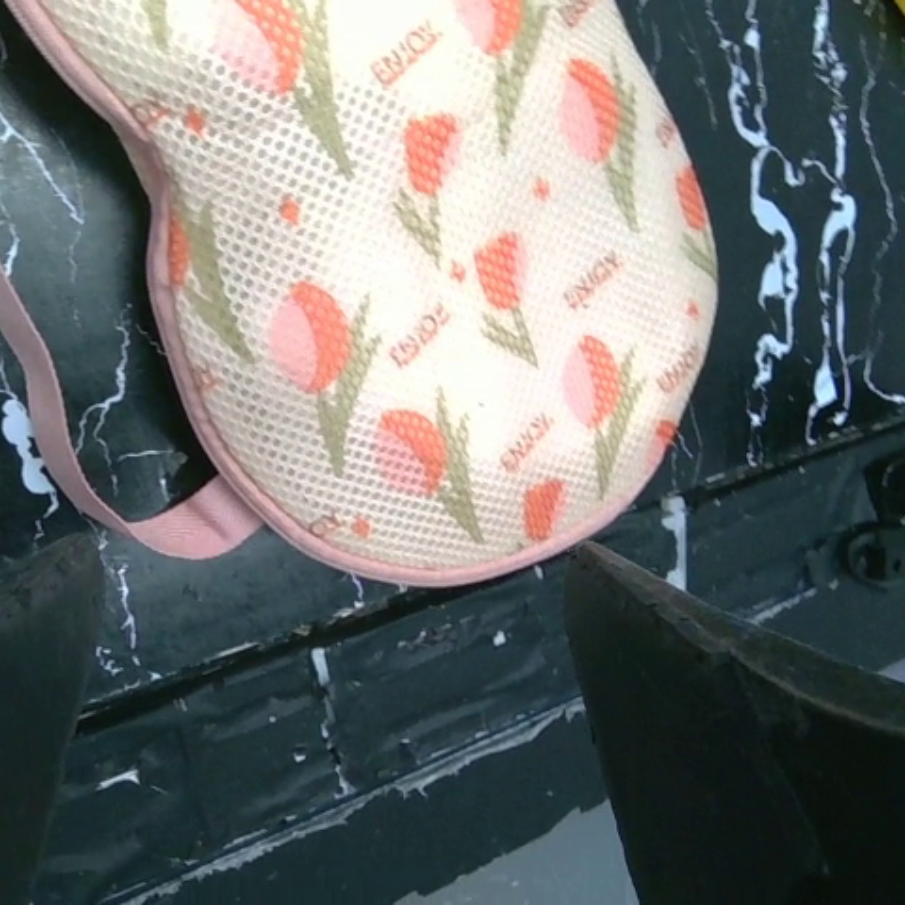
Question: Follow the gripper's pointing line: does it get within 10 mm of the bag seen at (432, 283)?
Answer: nope

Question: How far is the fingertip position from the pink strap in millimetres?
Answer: 116

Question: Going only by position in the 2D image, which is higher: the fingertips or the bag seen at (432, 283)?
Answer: the bag seen at (432, 283)

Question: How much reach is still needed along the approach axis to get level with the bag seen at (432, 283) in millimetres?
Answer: 104

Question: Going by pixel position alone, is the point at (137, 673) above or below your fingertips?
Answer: below

